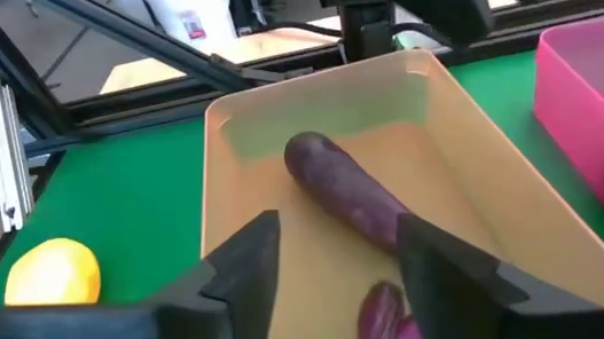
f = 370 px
Input: Estimate how far from the lens point (1, 230) is. Give it in millimetres.
Output: 344 mm
Input: Estimate how far from the lens point (248, 250) is. Give it in millimetres.
Output: 78 mm
Input: Estimate how far from the lens point (397, 58) is. Give it in millimetres.
Output: 298 mm
Input: Estimate how far from the lens point (570, 12) is. Give it in millimetres.
Output: 415 mm
Input: Estimate how far from the lens point (249, 168) is. Give it in millimetres.
Output: 330 mm
Input: Estimate how far from the lens point (471, 268) is. Give it in millimetres.
Output: 72 mm
